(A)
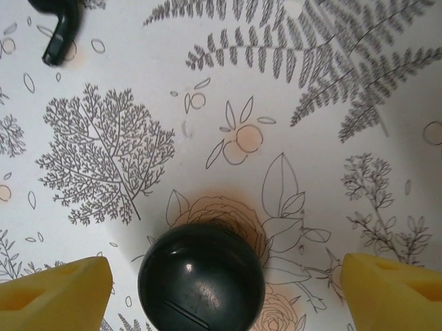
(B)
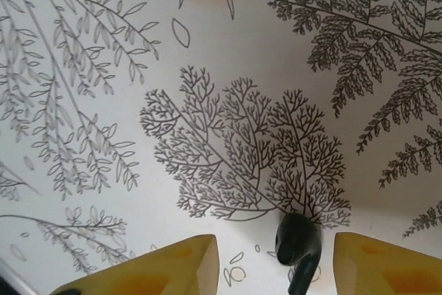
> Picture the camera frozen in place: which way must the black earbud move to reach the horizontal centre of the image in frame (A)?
right
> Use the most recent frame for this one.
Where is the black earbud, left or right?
right
